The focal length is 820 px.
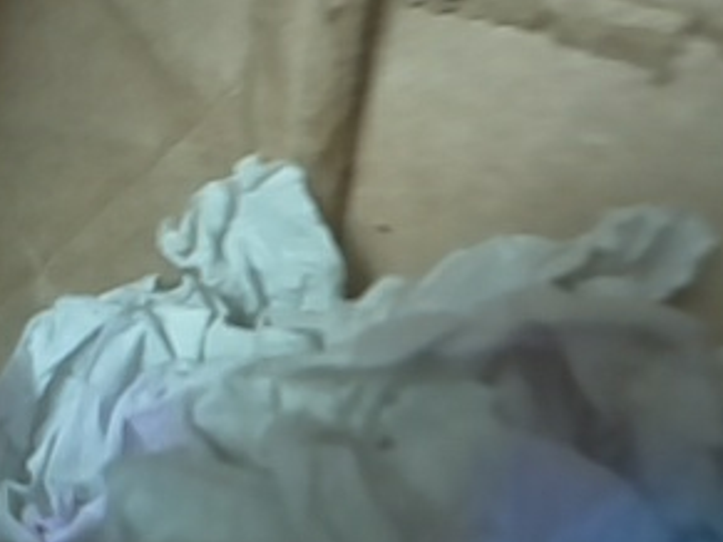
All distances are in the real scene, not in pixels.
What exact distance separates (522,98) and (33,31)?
0.04 metres

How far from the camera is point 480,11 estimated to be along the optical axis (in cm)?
6.4

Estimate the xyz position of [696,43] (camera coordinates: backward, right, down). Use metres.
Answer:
(-0.060, 0.025, -0.017)

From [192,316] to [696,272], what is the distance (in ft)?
0.13

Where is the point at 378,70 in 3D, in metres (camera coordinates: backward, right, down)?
(-0.066, 0.001, -0.016)

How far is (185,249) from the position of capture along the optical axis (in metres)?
0.07

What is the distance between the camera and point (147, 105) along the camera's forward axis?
72 mm

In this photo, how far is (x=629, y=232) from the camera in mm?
61

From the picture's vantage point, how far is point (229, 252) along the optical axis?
0.224 feet

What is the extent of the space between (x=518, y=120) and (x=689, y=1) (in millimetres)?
15

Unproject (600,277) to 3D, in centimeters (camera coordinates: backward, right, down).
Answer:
(-5.9, 1.7, 0.0)

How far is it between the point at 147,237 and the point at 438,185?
0.03 metres

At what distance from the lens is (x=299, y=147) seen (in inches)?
2.67

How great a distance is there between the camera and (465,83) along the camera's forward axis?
6.5 cm

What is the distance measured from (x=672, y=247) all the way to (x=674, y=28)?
0.02 meters

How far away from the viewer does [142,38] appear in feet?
0.23

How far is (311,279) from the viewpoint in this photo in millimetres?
67
